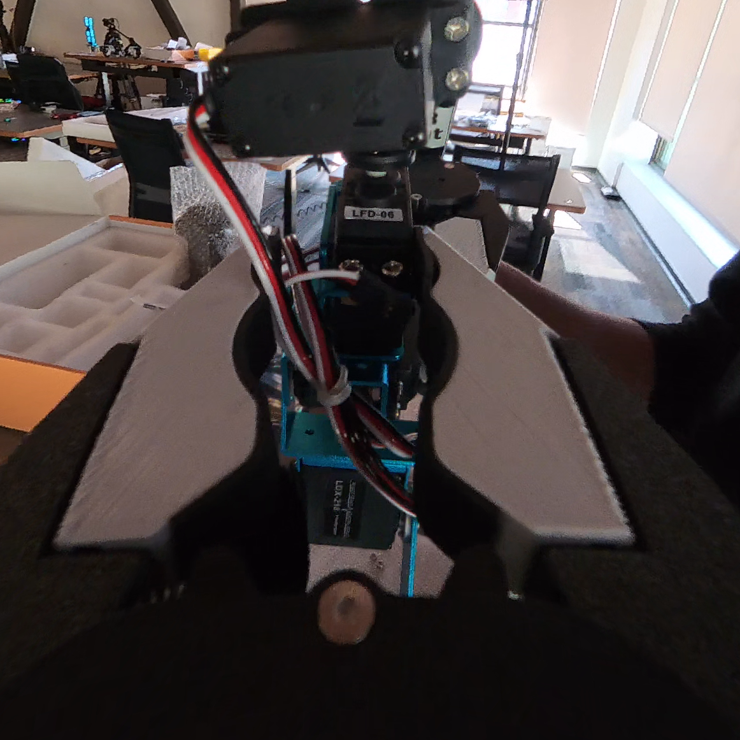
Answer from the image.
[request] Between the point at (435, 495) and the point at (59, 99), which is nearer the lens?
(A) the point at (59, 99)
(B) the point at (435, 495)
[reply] (B) the point at (435, 495)
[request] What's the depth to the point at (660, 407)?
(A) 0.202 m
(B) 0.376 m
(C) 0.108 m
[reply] (B) 0.376 m
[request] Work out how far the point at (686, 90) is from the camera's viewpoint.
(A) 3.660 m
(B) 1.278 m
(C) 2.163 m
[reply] (A) 3.660 m
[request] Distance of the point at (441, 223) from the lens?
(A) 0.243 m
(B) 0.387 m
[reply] (A) 0.243 m
